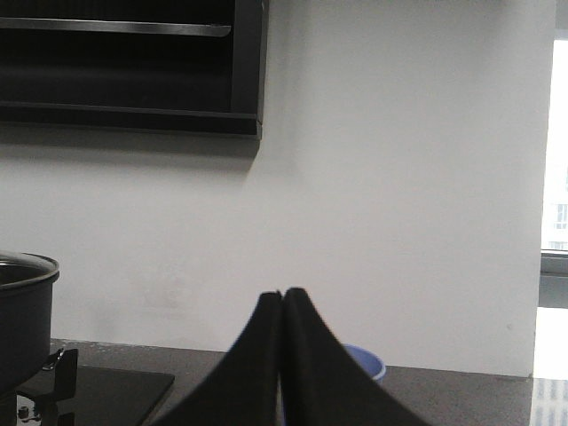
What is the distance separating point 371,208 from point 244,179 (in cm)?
18.4

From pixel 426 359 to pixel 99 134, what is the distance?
0.563 m

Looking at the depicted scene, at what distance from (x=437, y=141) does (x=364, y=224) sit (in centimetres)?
14.9

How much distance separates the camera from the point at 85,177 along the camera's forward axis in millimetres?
634

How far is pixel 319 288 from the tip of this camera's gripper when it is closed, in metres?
0.512

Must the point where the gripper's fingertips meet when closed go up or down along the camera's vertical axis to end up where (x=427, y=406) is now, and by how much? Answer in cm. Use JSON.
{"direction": "down", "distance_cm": 19.5}

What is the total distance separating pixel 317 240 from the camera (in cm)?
61.8

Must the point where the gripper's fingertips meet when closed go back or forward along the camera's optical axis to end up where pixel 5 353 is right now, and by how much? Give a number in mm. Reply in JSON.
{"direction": "forward", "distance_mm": 214}

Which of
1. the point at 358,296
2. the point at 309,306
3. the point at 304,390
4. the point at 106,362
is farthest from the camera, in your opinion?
the point at 358,296

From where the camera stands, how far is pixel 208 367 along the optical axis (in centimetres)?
55.5

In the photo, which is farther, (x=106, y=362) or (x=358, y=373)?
(x=106, y=362)

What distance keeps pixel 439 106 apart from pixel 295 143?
0.201 metres

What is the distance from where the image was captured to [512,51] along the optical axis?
580 mm

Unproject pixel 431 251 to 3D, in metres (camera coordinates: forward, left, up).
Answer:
(0.606, -0.201, -0.067)

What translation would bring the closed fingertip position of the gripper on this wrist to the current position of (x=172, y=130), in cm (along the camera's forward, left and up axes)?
(45.4, 15.1, 12.7)

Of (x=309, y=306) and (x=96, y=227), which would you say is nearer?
(x=309, y=306)

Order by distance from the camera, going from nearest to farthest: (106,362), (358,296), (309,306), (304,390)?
1. (304,390)
2. (309,306)
3. (106,362)
4. (358,296)

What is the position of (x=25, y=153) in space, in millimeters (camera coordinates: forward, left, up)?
(636, 380, 73)

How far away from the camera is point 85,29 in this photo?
0.562m

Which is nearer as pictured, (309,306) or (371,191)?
(309,306)

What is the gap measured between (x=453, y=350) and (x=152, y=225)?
1.502 feet

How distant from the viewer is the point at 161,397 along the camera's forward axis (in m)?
0.468

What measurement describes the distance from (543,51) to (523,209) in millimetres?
209

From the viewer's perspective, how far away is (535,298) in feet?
1.948

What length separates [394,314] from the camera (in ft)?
2.015

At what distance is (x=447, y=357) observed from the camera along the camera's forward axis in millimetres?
606

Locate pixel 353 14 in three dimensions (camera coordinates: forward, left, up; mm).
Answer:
(595, -90, 257)
